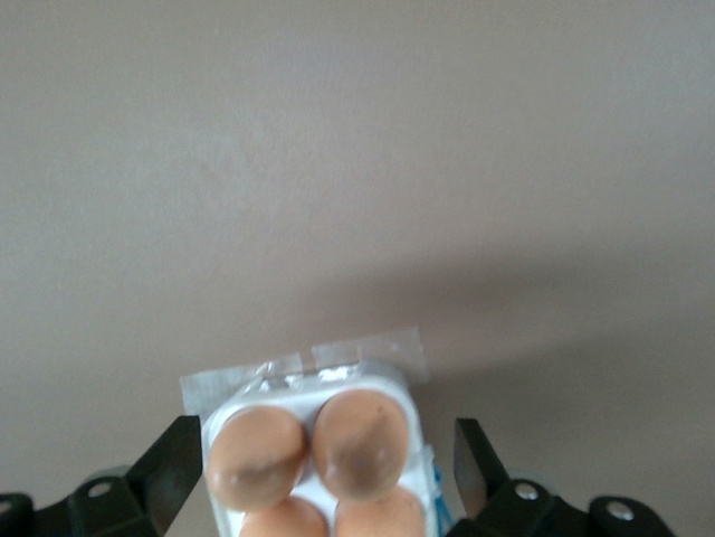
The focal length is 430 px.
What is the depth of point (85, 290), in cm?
23.1
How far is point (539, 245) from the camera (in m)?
0.218
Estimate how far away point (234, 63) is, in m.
0.217
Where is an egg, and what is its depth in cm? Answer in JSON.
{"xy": [259, 450], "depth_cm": 17.7}
